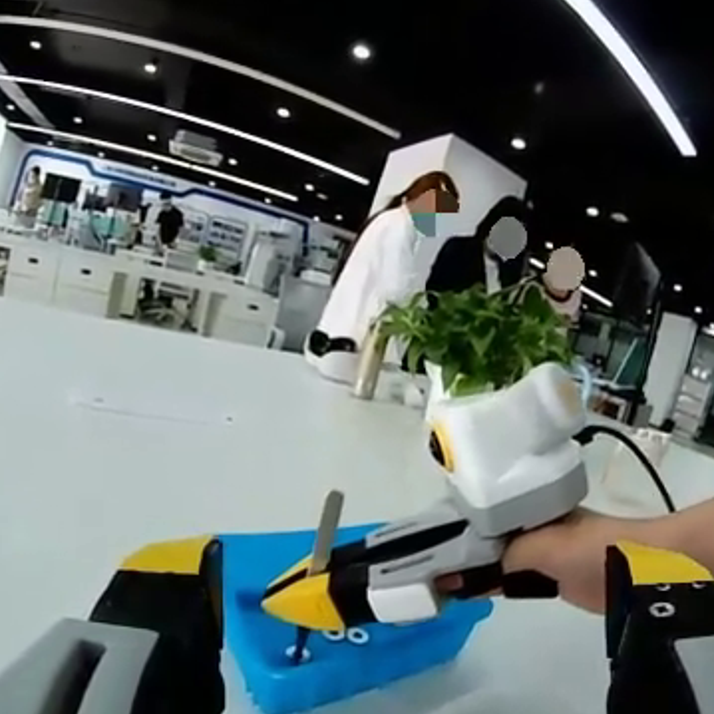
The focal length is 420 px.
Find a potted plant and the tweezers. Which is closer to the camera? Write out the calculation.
Potted plant: pixel (478, 341), depth: about 72.8 cm
Tweezers: pixel (325, 532), depth: about 20.4 cm
Depths: 20.4 < 72.8
Closer to the camera: tweezers
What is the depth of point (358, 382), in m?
0.93
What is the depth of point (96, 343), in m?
0.65
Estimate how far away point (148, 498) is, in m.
0.31
